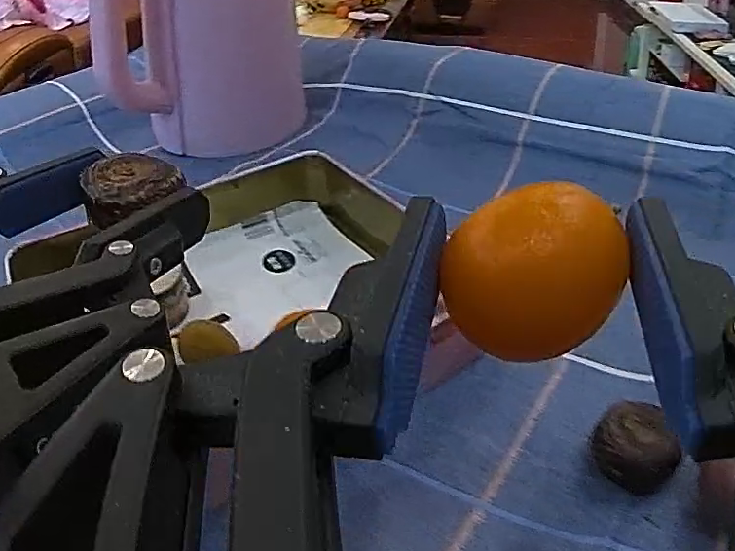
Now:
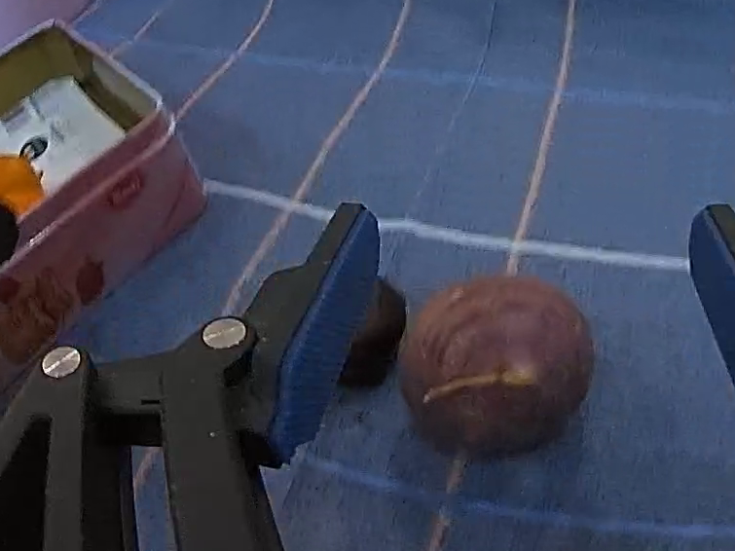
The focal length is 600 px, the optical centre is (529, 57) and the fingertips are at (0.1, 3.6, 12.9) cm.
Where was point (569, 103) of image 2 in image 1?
out of view
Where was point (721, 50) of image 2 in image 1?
out of view
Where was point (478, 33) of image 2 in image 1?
[701, 230]
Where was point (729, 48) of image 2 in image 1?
out of view
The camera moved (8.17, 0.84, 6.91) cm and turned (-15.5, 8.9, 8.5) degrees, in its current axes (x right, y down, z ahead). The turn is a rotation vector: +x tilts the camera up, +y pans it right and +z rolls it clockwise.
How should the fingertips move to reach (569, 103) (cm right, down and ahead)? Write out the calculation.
Same point in image 1: out of view, so can't triangulate
Estimated depth ≈ 26.6 cm
Right of the camera = (x - centre x) · depth / focal length = (569 - 529) · 26.6 / 600 = 1.8 cm
Down from the camera = (y - centre y) · depth / focal length = (103 - 57) · 26.6 / 600 = 2.0 cm
Offset = (right, down, depth) - fingertips = (1.8, 2.0, 26.6) - (0.1, 3.6, 12.9) = (1.7, -1.6, 13.7) cm
Between the fingers? no
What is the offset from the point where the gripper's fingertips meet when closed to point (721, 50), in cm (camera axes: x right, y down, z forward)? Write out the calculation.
Same point in image 1: out of view, so can't triangulate
Estimated depth ≈ 28.5 cm
Right of the camera ≈ 9.5 cm
Down from the camera ≈ -0.4 cm
Offset = (right, down, depth) - fingertips = (9.5, -0.4, 28.5) - (0.1, 3.6, 12.9) = (9.4, -4.0, 15.6) cm
Between the fingers? no
